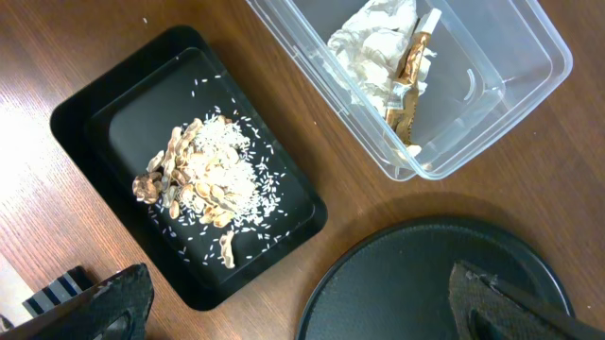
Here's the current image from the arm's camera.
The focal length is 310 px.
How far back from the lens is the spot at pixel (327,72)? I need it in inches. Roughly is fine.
14 in
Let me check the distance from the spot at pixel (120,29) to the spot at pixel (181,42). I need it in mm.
78 mm
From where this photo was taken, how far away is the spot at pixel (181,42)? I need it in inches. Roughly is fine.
14 in
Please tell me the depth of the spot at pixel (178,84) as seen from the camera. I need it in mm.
362 mm
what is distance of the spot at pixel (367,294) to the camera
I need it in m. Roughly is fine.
0.38 m
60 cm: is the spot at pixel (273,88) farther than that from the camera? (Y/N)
N
